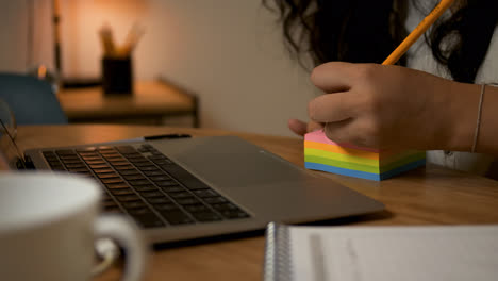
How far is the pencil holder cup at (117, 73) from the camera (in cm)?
195.6
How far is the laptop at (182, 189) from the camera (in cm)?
50.5
